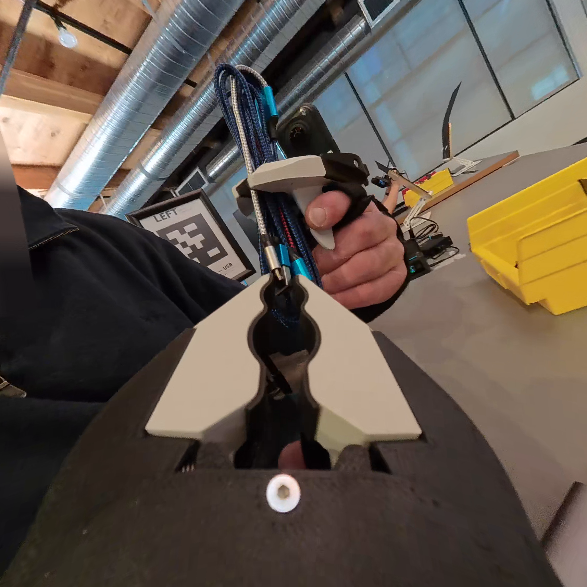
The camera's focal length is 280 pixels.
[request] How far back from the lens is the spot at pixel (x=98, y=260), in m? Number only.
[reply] 0.31
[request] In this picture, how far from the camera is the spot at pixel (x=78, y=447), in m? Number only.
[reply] 0.06
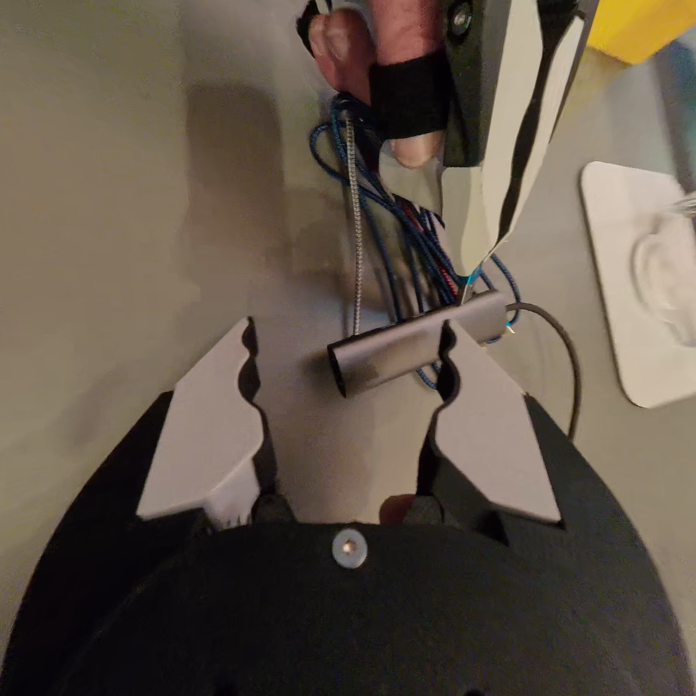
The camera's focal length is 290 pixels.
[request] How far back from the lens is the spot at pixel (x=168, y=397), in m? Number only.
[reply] 0.09
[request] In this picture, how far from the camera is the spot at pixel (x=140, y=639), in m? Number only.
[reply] 0.04
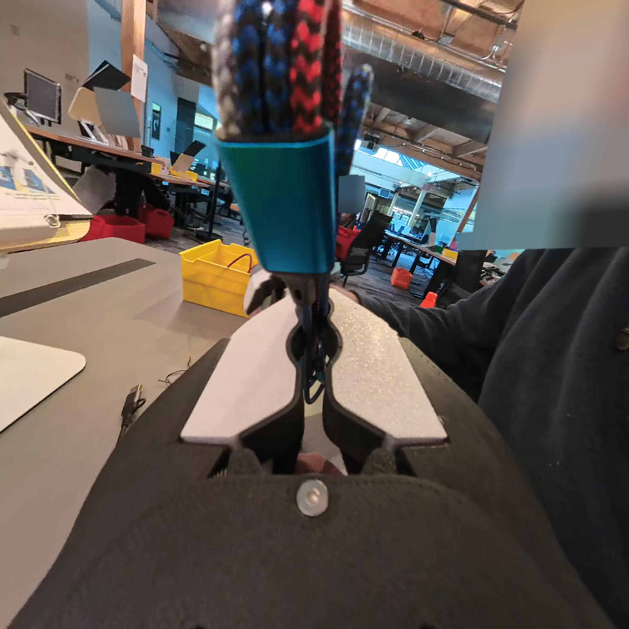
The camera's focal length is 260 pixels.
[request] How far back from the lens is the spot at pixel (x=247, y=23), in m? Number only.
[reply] 0.04
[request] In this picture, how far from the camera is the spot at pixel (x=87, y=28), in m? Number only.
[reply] 4.51
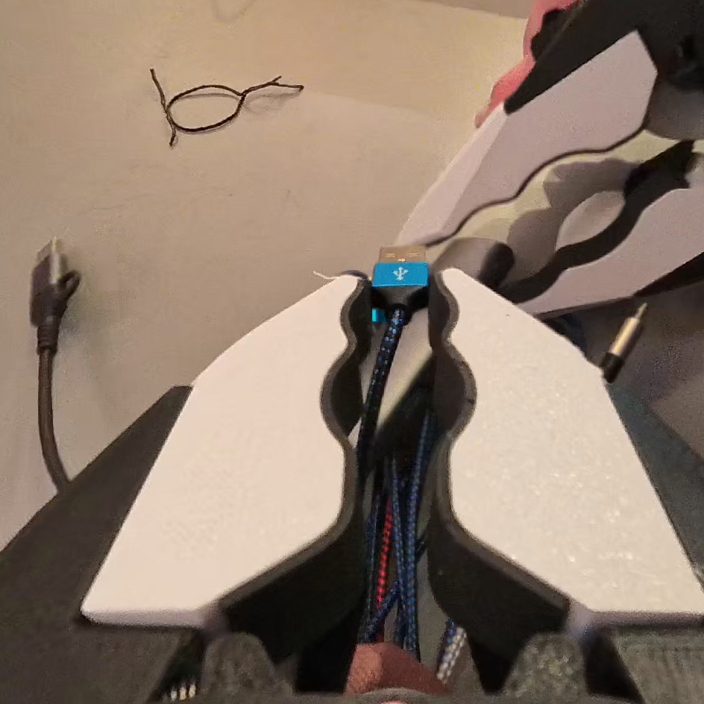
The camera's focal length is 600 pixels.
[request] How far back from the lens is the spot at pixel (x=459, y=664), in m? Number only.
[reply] 0.19
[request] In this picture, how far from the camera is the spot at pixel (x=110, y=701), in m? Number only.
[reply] 0.06
